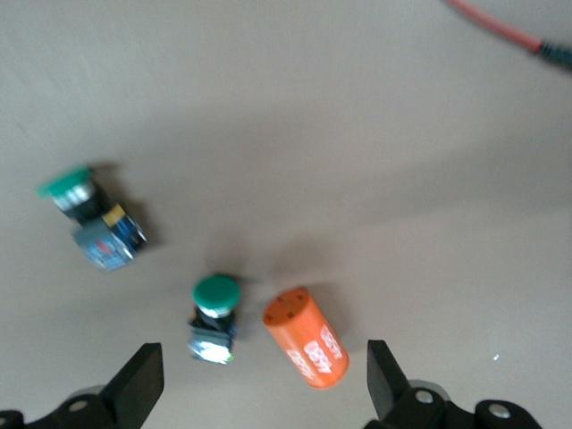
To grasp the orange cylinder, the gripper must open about 4.3 centimetres.
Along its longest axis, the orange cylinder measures 9.0 centimetres.
